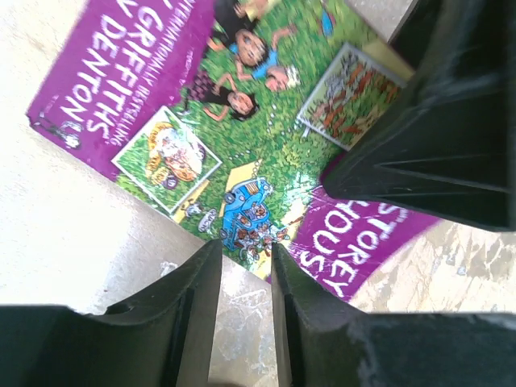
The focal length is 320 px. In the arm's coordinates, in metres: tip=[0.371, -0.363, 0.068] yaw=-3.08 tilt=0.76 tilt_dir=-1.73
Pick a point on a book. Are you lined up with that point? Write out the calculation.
Book: pixel (242, 137)
Spot straight below the gripper: (239, 236)
Error right in the picture: about 0.000 m
Error up in the picture: about 0.052 m
Picture right, in the arm's axes = (cos(yaw), sin(yaw)) = (cos(-3.08), sin(-3.08)) = (-0.998, -0.062)
Picture up, in the arm's axes = (-sin(yaw), cos(yaw)) = (0.062, -0.998)
Move = error right * picture right + error up * picture up = 0.000 * (-0.998, -0.062) + 0.052 * (0.062, -0.998) = (0.003, -0.052) m
Goal = tip + move = (0.371, -0.363) + (0.003, -0.052) = (0.374, -0.415) m
Distance to move = sqrt(0.003^2 + (-0.052)^2) = 0.052 m
Lined up (within 0.02 m)? 0.052 >= 0.02, so no
